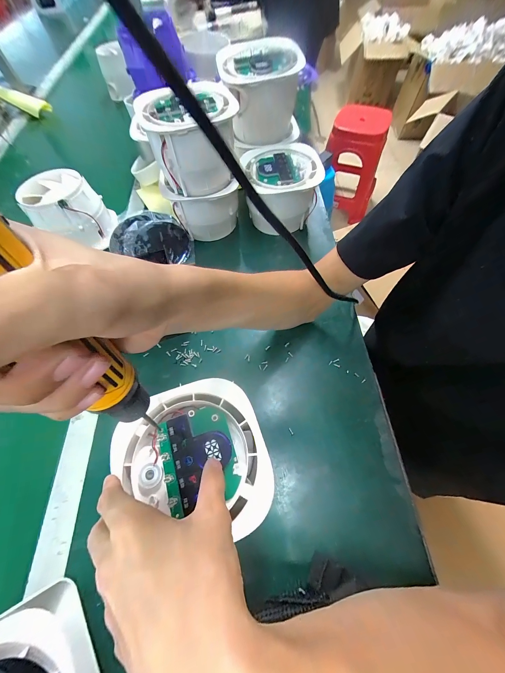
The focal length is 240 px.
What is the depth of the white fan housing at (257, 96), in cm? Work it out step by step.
Edges: (259, 38), (259, 146)
Physical size: about 19.1 cm
Size in pixels = 146 - 38 = 108 px
Depth = focal length * physical size / size in pixels = 240 * 19.1 / 108 = 42.4 cm
